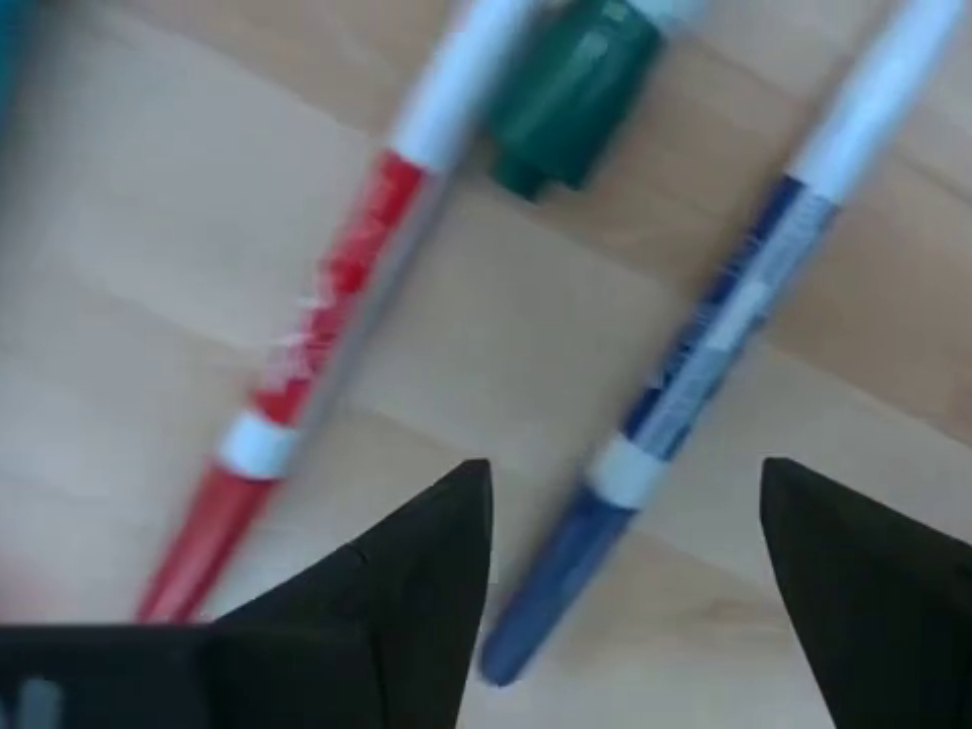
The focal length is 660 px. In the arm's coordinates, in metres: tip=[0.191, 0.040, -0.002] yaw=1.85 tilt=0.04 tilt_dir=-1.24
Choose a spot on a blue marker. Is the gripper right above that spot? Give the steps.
Blue marker: pixel (725, 345)
Spot straight below the gripper: (627, 468)
Offset right in the image ≈ 0.015 m
Offset up in the image ≈ 0.023 m
Image right, in the arm's axes = (cos(yaw), sin(yaw)) = (cos(1.85), sin(1.85)) = (-0.276, 0.961)
Image up, in the arm's axes = (-sin(yaw), cos(yaw)) = (-0.961, -0.276)
Move = offset right · image right + offset up · image up = 0.015 · (-0.276, 0.961) + 0.023 · (-0.961, -0.276) = (-0.026, 0.008) m
Goal = tip + move = (0.191, 0.040) + (-0.026, 0.008) = (0.165, 0.048) m
Distance to move = √((-0.026)² + 0.008²) = 0.027 m
Lined up (within 0.02 m)? 0.027 ≥ 0.02, so no
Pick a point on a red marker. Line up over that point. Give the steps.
Red marker: pixel (310, 385)
Spot straight below the gripper: (627, 468)
Offset right in the image ≈ -0.053 m
Offset up in the image ≈ 0.014 m
Image right, in the arm's axes = (cos(yaw), sin(yaw)) = (cos(1.85), sin(1.85)) = (-0.276, 0.961)
Image up, in the arm's axes = (-sin(yaw), cos(yaw)) = (-0.961, -0.276)
Move = offset right · image right + offset up · image up = -0.053 · (-0.276, 0.961) + 0.014 · (-0.961, -0.276) = (0.001, -0.055) m
Goal = tip + move = (0.191, 0.040) + (0.001, -0.055) = (0.192, -0.015) m
Distance to move = √(0.001² + (-0.055)²) = 0.055 m
Lined up to begin with (within 0.02 m)? 0.055 ≥ 0.02, so no
